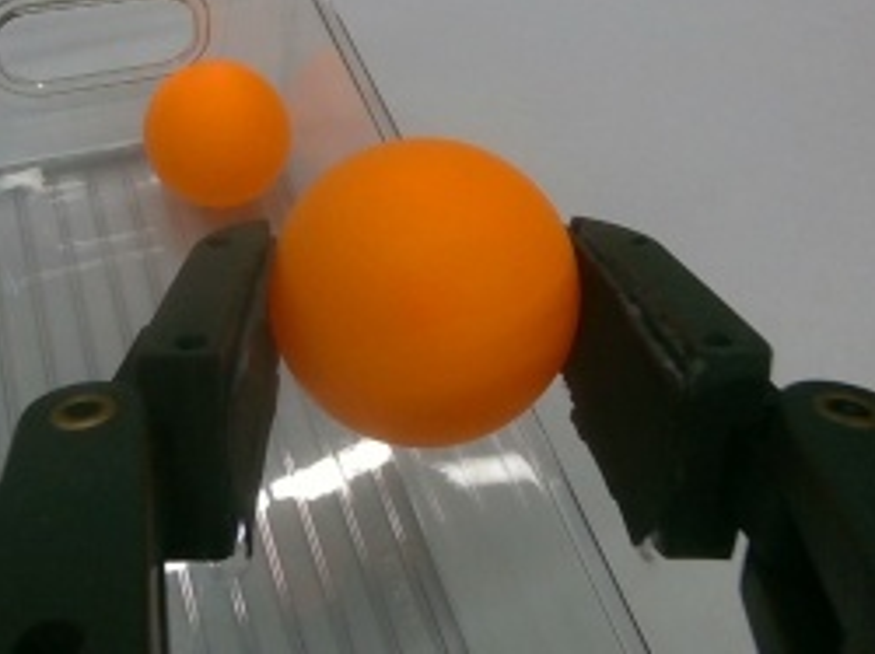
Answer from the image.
As far as I can tell, the orange ball is three inches from the camera.
